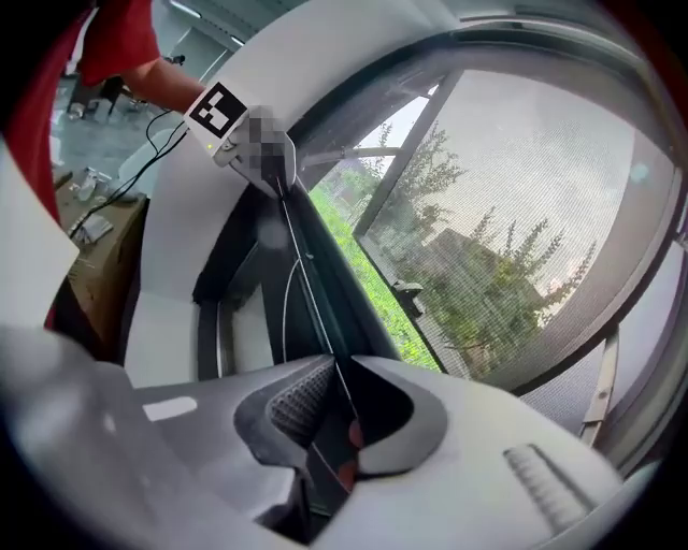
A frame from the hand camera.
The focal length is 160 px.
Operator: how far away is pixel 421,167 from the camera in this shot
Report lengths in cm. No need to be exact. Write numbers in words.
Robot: forty-two centimetres
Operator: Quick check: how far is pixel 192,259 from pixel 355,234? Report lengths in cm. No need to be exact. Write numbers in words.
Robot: sixty-two centimetres
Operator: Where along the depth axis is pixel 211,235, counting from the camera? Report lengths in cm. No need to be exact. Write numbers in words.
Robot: forty-four centimetres
